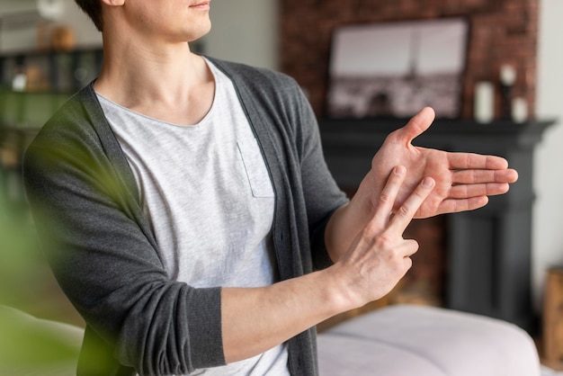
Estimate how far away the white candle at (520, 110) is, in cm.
382.8
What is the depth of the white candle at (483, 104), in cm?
393.8
